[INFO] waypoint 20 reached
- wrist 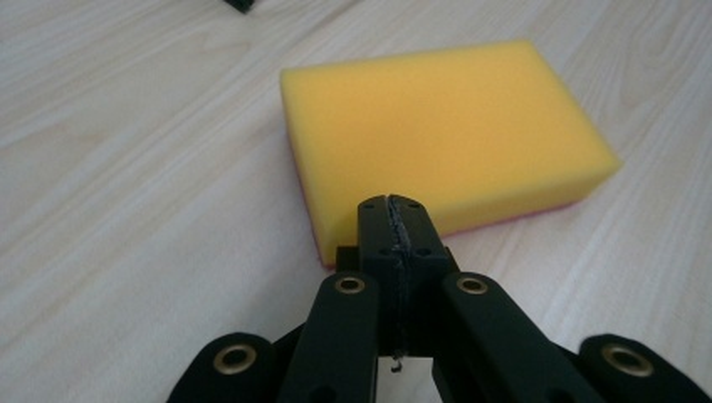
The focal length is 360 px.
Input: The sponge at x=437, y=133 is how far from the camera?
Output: 114 mm
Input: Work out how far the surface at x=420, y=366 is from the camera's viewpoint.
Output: 103 mm
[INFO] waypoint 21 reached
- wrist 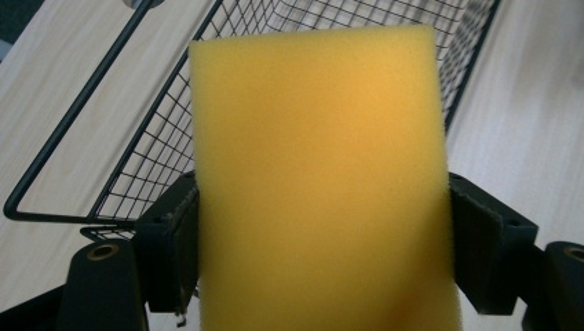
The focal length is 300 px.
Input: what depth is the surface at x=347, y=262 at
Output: 74 mm
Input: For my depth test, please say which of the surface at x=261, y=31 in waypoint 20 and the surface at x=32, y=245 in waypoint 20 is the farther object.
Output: the surface at x=261, y=31 in waypoint 20
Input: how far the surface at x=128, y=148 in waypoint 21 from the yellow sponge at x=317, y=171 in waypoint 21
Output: 128 mm
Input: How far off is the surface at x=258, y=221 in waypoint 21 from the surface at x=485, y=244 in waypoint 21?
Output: 54 mm
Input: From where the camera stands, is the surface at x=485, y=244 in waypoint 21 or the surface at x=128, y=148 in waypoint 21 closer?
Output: the surface at x=485, y=244 in waypoint 21
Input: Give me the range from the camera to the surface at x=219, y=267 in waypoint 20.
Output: 128 mm
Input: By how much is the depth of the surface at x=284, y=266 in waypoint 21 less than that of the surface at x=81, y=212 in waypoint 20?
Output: 60 mm
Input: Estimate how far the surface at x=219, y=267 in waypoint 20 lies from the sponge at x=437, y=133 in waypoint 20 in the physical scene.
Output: 88 mm
